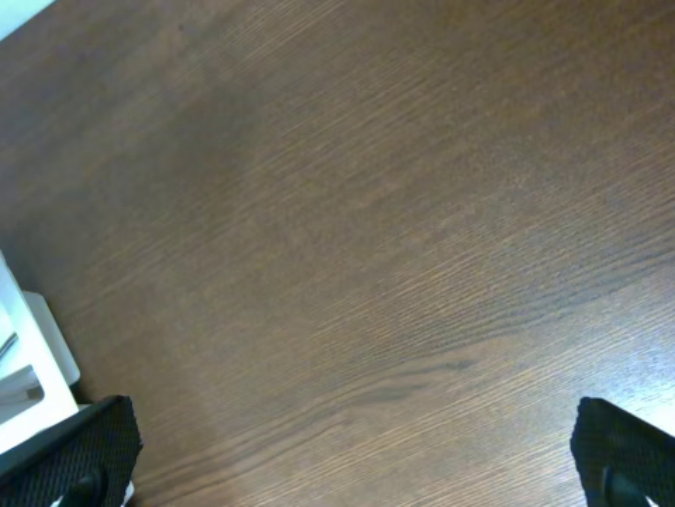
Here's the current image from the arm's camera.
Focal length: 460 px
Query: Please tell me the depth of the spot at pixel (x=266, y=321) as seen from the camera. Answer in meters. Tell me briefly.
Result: Looking through the camera, the spot at pixel (x=266, y=321) is about 0.348 m away.
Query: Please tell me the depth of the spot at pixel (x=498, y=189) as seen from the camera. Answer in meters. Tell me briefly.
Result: Looking through the camera, the spot at pixel (x=498, y=189) is about 0.314 m away.
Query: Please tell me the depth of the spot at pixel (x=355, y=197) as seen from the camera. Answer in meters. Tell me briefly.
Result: Looking through the camera, the spot at pixel (x=355, y=197) is about 0.335 m away.
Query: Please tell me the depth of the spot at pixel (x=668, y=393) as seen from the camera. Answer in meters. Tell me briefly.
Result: Looking through the camera, the spot at pixel (x=668, y=393) is about 0.290 m away.
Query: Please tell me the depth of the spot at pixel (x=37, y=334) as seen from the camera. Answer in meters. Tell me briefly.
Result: Looking through the camera, the spot at pixel (x=37, y=334) is about 0.329 m away.
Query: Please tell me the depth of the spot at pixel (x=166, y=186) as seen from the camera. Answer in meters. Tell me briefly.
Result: Looking through the camera, the spot at pixel (x=166, y=186) is about 0.366 m away.
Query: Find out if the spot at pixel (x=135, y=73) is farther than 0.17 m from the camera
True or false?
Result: True.
